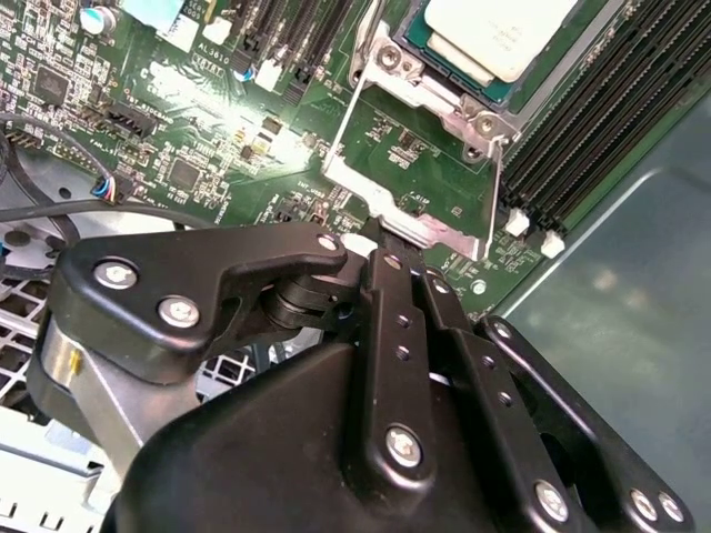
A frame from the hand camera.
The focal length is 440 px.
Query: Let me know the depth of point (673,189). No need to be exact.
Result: 0.17 m
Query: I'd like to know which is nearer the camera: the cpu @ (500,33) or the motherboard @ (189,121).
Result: the cpu
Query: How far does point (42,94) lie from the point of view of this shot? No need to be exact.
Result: 0.17 m
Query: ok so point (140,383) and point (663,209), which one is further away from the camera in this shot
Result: point (663,209)
